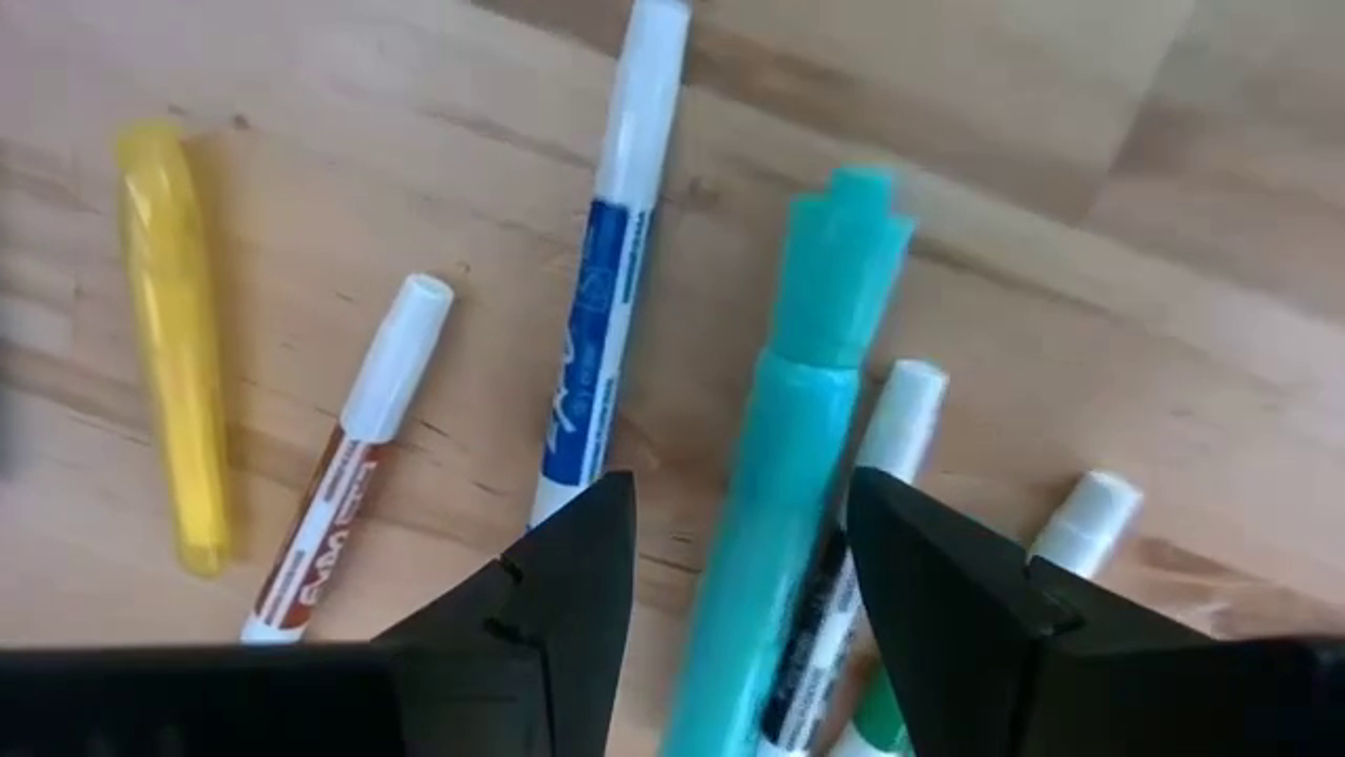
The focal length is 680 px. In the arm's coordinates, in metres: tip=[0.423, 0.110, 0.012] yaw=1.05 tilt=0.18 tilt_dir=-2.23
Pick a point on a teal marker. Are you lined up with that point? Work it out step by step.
Teal marker: at (782, 505)
Going straight down, the gripper lands at: (751, 491)
Error right in the image ≈ 0.005 m
Error up in the image ≈ -0.003 m
Image right, in the arm's axes = (cos(yaw), sin(yaw)) = (cos(1.05), sin(1.05)) = (0.498, 0.867)
Image up, in the arm's axes = (-sin(yaw), cos(yaw)) = (-0.867, 0.498)
Move = error right * image right + error up * image up = 0.005 * (0.498, 0.867) + (-0.003) * (-0.867, 0.498) = (0.005, 0.003) m
Goal = tip + move = (0.423, 0.110) + (0.005, 0.003) = (0.428, 0.113) m
Length of the move = sqrt(0.005^2 + 0.003^2) = 0.006 m
Lined up (within 0.02 m)? 0.006 < 0.02, so yes
